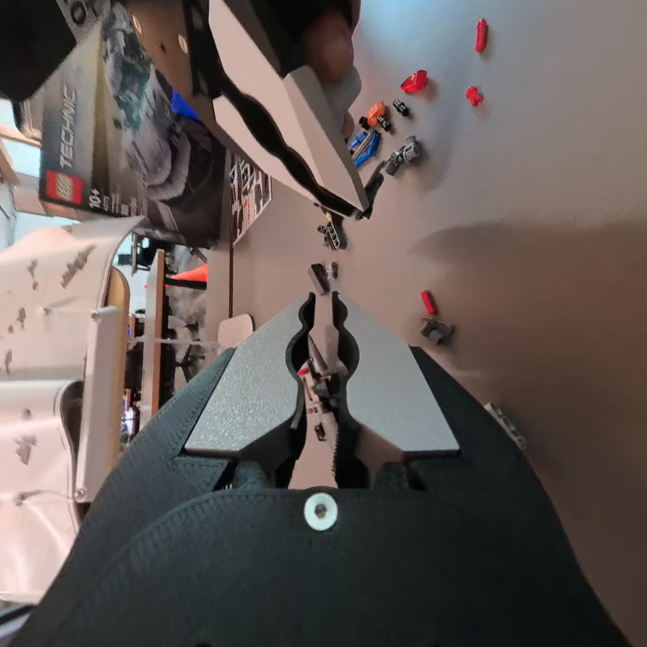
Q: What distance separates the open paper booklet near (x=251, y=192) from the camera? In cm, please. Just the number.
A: 42.7
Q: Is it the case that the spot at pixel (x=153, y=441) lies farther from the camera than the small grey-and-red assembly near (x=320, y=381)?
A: No.
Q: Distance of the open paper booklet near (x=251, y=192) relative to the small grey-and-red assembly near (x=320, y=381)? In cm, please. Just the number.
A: 34.6
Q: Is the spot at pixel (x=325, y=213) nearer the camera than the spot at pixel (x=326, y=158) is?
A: No.
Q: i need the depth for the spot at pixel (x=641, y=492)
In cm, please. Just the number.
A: 9.9
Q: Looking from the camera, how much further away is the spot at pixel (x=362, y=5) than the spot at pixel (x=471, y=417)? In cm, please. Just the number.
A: 16.8
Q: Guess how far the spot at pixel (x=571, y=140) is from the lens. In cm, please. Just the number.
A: 12.1
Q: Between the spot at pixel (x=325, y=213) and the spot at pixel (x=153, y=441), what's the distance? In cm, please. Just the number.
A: 23.8
